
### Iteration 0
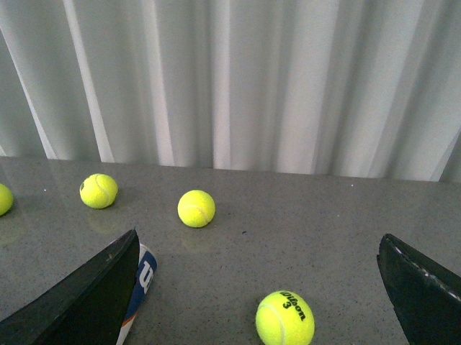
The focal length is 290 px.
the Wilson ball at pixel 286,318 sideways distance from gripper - Right by 5.1 cm.

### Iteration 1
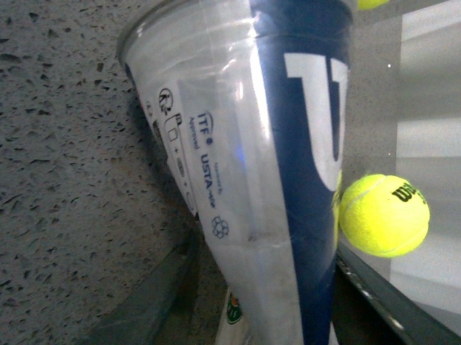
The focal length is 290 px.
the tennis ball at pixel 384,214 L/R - Right.
